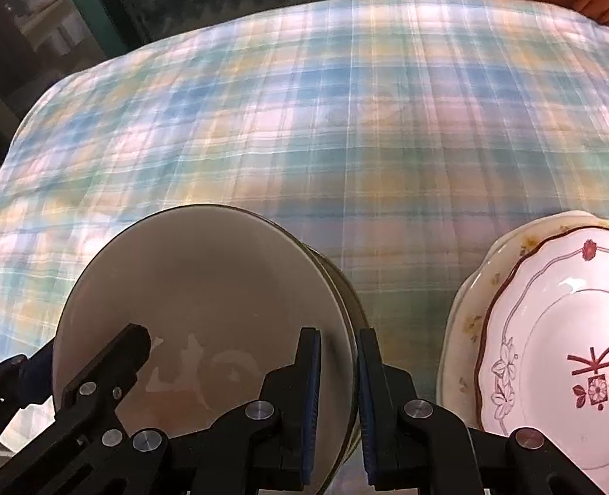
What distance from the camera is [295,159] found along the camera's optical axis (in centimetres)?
29.8

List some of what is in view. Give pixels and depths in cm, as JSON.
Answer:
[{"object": "cream plate", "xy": [465, 316], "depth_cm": 17.5}, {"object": "plain grey-beige plate", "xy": [208, 287], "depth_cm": 13.8}]

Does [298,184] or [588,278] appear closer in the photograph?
[588,278]

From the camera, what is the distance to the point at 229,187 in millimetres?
299

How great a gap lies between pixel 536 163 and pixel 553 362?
0.553 feet

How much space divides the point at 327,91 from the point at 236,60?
0.472 ft

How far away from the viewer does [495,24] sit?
33.9cm

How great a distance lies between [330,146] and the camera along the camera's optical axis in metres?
0.296

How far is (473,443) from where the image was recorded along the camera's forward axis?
0.067m

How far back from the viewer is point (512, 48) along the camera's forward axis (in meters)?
0.318

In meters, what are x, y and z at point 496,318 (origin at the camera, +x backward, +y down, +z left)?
(-0.160, 0.036, -0.096)

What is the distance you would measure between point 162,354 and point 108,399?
0.038 m

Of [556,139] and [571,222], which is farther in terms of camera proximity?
[556,139]

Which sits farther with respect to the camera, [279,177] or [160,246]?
[279,177]

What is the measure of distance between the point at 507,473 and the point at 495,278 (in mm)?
139

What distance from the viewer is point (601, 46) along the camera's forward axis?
29.9cm

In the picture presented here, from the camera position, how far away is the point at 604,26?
1.000ft

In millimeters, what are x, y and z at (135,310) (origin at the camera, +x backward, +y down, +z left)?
(-134, 25, 69)
